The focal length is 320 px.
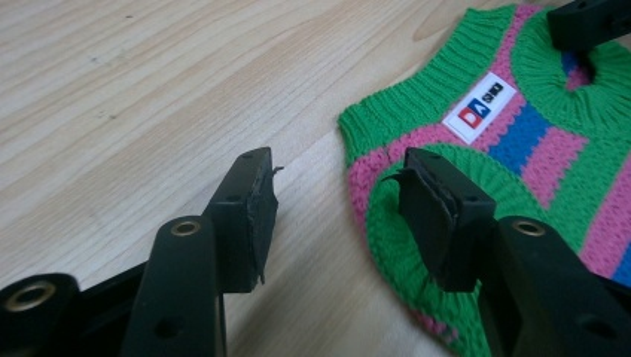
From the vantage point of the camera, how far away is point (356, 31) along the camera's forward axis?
156 mm

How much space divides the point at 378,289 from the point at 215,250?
6.7 cm

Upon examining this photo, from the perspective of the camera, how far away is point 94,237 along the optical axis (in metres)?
0.107

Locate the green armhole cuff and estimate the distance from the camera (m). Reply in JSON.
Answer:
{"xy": [395, 246], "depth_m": 0.099}

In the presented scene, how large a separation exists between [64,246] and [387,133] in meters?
0.115

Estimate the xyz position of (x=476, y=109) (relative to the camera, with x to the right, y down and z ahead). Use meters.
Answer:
(0.063, -0.027, 0.125)

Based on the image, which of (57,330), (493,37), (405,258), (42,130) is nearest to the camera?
(57,330)

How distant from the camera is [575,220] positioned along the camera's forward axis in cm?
11.4

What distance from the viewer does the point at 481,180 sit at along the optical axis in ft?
0.358

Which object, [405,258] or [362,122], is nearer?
[405,258]

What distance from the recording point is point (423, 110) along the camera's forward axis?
0.402ft

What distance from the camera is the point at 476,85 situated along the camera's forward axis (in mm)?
133

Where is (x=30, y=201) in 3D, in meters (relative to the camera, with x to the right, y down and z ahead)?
(-0.097, 0.008, 0.109)

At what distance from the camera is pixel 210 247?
6.4 centimetres

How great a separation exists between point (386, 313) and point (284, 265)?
3.7cm

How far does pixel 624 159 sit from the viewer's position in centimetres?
13.1

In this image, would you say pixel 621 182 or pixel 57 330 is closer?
pixel 57 330
